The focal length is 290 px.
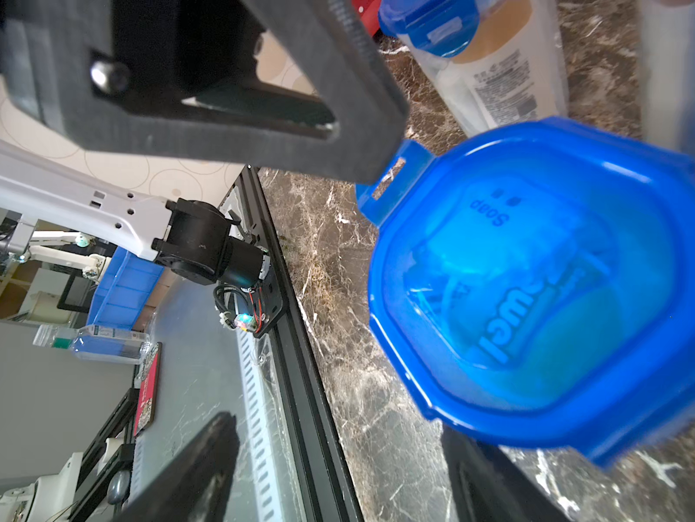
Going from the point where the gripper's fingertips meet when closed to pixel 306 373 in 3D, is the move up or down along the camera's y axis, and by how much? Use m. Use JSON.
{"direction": "down", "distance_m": 0.068}

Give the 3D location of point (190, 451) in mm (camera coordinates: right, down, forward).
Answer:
(-40, 45, 73)

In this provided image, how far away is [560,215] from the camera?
0.258 feet

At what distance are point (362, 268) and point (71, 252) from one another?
1.32m

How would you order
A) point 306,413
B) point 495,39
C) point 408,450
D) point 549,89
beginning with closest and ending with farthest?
point 495,39, point 549,89, point 408,450, point 306,413

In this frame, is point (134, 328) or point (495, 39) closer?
point (495, 39)

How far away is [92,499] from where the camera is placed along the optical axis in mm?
593

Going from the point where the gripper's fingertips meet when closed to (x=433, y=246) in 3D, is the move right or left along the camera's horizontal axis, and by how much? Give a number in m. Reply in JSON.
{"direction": "right", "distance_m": 0.031}

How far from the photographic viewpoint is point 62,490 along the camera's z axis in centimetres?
66.8

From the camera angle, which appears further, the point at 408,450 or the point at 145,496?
the point at 408,450

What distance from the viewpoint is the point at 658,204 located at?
66mm

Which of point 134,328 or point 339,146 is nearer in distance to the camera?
point 339,146

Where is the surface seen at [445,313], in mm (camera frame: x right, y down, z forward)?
(29, 15, 88)

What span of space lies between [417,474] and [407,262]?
19.1 cm

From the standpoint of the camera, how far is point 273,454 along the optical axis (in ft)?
1.04

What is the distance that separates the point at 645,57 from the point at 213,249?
39.2 centimetres

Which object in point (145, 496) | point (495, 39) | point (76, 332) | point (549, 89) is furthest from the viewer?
point (76, 332)

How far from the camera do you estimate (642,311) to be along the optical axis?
0.204 ft

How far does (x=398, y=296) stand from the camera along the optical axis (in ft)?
0.32

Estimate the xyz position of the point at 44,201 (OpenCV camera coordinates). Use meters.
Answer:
(-0.288, -0.053, 0.267)

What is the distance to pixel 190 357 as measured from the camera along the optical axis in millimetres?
538

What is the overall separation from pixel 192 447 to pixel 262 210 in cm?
49.0

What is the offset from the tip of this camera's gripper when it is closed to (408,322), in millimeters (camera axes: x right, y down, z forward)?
(21, -32, -3)

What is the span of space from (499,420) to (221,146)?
0.09 metres

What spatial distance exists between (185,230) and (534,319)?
1.200 feet

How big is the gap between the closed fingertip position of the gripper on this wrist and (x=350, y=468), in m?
0.20

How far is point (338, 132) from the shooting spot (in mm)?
70
